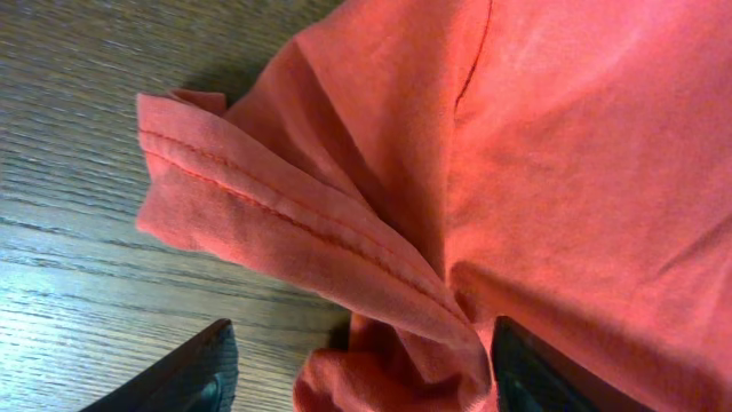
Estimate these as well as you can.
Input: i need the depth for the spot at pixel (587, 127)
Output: 4.7in.
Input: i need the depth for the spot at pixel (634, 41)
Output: 4.6in.
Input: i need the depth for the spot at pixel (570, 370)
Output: 2.6in.
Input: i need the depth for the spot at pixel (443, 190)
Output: 4.3in.
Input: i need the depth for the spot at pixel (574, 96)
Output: 4.6in.
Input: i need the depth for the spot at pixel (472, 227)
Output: 4.8in.
